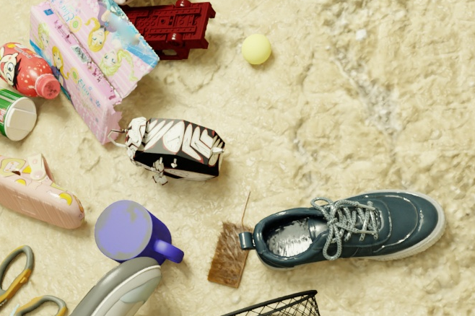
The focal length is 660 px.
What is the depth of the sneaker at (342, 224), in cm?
78.9
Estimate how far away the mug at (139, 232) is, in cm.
87.1
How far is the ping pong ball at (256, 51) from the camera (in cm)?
90.2
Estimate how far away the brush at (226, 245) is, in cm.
86.6
